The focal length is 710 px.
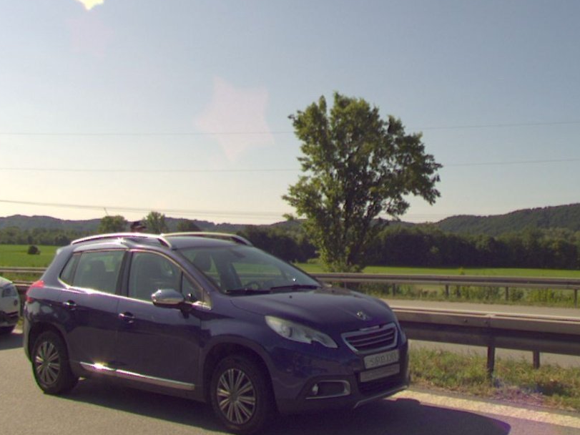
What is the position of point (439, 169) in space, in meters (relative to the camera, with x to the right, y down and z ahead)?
(6.26, -1.97, 29.93)

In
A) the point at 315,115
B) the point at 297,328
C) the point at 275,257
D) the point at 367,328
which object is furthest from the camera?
the point at 315,115

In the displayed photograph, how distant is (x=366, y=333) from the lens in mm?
5462

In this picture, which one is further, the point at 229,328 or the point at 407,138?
the point at 407,138

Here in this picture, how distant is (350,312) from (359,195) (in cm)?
2569

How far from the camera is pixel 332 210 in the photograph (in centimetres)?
2982

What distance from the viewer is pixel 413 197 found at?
33.1 m

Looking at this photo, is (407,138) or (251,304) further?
(407,138)

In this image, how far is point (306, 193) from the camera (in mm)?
29870

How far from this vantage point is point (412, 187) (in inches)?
1161

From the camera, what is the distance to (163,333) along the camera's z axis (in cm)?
586

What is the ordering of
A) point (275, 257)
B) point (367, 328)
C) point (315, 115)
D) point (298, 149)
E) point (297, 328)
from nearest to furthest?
point (297, 328), point (367, 328), point (275, 257), point (315, 115), point (298, 149)

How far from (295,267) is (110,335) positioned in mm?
1840

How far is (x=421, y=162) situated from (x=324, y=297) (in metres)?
24.4

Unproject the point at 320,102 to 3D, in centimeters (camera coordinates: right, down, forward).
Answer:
(130, -481, 3090)

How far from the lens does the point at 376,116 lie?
3116 cm

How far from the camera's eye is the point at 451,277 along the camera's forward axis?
2198 cm

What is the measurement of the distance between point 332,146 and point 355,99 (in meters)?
3.28

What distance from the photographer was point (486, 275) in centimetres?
2439

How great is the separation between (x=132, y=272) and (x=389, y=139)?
82.3ft

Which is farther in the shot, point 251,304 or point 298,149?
point 298,149

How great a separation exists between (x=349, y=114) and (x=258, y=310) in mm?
25283

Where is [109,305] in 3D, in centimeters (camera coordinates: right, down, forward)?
(-160, 76, 629)
